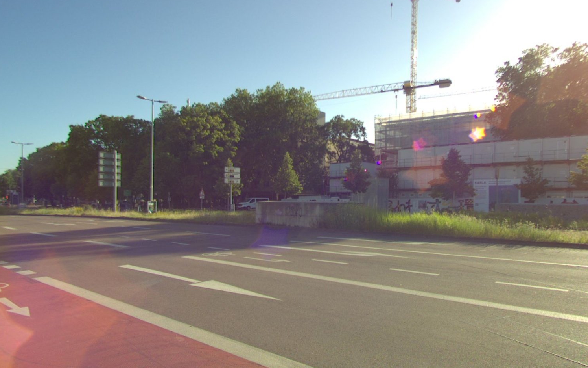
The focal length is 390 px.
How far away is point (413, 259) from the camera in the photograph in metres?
8.74

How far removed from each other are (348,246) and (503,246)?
4.25m

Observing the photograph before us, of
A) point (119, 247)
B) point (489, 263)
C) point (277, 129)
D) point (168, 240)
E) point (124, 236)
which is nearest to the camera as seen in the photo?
point (489, 263)

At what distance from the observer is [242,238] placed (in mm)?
14328

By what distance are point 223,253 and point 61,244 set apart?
6527mm

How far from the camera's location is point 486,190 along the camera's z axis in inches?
1764

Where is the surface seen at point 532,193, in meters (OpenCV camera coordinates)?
(24.68, 0.95, 39.96)

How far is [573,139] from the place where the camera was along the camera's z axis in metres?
41.1

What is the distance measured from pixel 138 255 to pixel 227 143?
56739mm

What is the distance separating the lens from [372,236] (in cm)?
1371

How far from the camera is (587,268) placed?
731 cm

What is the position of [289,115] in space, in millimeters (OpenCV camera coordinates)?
(-904, -13442, 79413)

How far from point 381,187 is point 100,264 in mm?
39116

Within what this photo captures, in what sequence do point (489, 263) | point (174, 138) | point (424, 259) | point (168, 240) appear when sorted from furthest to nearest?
point (174, 138)
point (168, 240)
point (424, 259)
point (489, 263)

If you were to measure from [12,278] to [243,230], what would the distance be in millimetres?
10676

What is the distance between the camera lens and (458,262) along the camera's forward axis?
8263 millimetres

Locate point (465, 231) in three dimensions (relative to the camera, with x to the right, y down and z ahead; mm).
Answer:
(5489, 1494, 12405)

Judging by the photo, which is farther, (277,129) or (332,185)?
(277,129)

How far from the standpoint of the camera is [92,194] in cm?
7068

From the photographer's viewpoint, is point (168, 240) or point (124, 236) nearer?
point (168, 240)

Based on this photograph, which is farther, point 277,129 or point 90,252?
point 277,129

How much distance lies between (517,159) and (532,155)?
5.37ft

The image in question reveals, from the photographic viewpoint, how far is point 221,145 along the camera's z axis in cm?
6985
